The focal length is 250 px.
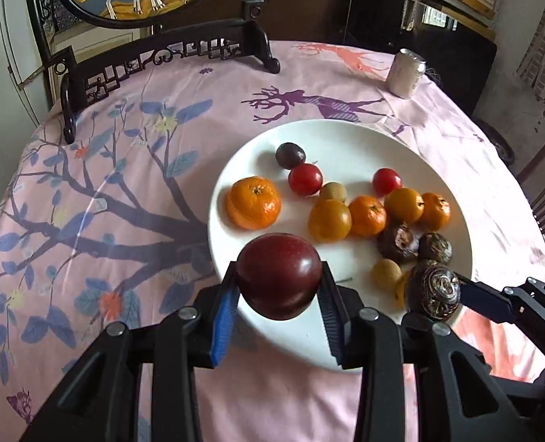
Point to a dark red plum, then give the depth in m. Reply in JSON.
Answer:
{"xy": [278, 274], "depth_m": 0.096}

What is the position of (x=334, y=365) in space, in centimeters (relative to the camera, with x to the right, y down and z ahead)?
(3.9, 9.4, 13.7)

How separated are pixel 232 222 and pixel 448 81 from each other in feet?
5.302

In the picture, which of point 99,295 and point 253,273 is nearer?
point 253,273

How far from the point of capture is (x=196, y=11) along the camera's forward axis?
0.723 m

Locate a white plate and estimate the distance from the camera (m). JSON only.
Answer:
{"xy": [357, 137], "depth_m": 0.265}

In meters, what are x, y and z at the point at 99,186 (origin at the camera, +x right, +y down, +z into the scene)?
(-0.201, -0.037, 0.235)

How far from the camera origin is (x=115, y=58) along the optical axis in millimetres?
273

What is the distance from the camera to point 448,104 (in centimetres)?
39.6

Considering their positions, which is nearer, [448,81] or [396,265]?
[396,265]

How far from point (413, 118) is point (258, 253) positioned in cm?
38.2

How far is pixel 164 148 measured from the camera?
0.872 feet

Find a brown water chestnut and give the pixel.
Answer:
(434, 290)

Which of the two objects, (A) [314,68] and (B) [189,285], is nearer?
(B) [189,285]

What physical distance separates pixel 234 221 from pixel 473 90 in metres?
1.602

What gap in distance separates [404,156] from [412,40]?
2.399m

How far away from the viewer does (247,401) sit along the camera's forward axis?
147 millimetres

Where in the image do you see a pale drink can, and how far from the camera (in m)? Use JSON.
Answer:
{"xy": [405, 72], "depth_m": 0.343}

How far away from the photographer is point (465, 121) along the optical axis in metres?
0.363

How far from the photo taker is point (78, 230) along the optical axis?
0.673 ft

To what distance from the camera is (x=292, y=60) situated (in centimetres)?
42.3
